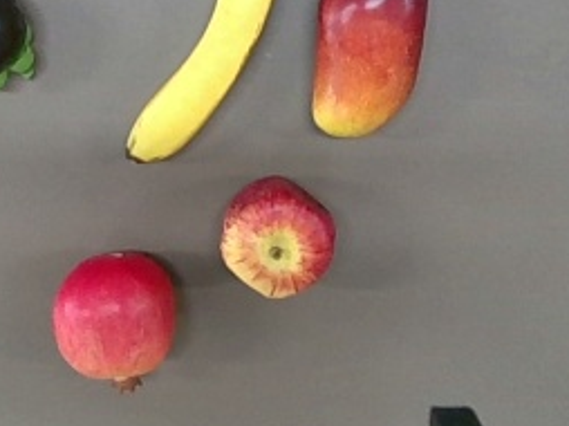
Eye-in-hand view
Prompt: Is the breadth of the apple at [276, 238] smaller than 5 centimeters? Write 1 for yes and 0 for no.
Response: 0

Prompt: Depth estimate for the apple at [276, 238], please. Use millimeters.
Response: About 508 millimeters

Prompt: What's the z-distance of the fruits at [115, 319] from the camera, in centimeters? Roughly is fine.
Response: About 52 centimeters

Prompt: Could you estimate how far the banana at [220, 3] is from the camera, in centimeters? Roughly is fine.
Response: About 52 centimeters

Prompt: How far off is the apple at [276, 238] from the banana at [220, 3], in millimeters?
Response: About 143 millimeters

